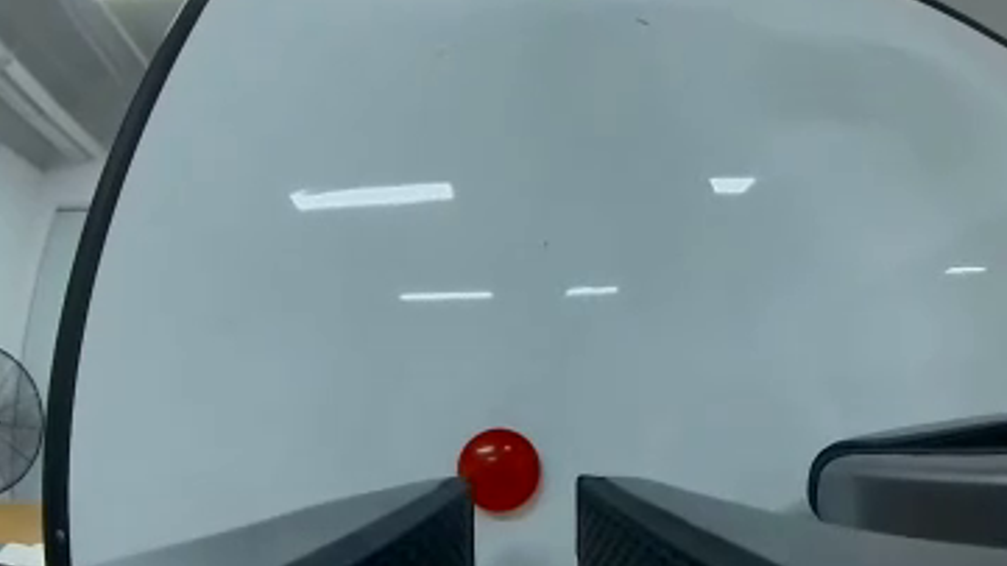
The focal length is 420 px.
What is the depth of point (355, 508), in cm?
8.2
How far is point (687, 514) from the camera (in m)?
0.07
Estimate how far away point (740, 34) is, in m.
0.24
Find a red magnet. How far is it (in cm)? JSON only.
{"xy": [503, 472], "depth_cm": 13.9}
